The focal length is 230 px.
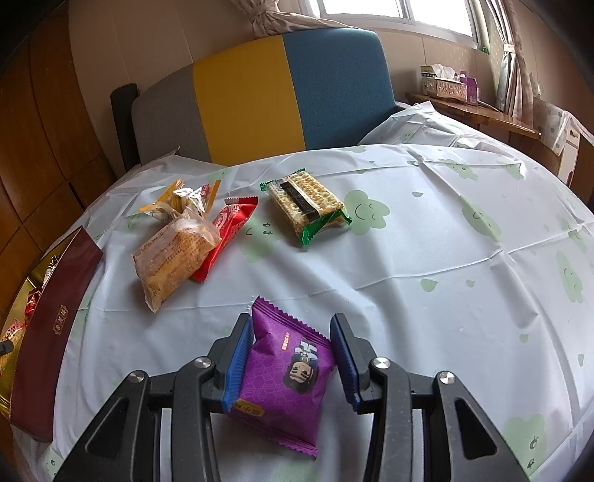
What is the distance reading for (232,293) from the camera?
161 mm

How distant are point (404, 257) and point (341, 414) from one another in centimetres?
11.5

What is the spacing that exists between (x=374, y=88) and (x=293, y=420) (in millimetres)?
931

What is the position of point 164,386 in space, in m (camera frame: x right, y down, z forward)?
(-0.046, 0.046, 0.064)

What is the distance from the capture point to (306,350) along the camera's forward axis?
10.1cm

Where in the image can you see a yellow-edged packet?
(181, 198)

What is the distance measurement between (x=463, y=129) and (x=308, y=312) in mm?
620

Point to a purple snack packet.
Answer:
[286,370]

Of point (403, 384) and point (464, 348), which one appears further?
point (464, 348)

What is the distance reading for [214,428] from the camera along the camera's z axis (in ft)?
0.30

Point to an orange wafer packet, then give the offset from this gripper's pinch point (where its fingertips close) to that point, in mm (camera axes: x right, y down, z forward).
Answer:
(173, 252), offset (-94, -42, 34)

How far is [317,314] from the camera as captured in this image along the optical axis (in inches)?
5.39

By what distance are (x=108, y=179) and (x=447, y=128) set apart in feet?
5.68

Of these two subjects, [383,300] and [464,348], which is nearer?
[464,348]

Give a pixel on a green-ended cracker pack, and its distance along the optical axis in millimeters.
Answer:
(309, 204), 193 millimeters

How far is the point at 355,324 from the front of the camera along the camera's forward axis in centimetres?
12.7

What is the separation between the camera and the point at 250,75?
2.044 ft

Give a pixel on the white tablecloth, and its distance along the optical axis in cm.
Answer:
(446, 259), 14.3 cm

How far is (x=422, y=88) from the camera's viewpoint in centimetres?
77.6

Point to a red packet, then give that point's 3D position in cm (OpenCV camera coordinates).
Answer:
[229,230], at (-5.3, -2.5, 19.3)

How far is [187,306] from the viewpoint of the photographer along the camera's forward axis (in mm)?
158

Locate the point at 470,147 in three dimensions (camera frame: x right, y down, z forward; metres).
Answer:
(0.369, -0.230, 0.315)

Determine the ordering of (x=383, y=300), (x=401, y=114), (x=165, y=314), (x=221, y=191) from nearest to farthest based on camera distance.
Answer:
(x=383, y=300) < (x=165, y=314) < (x=221, y=191) < (x=401, y=114)
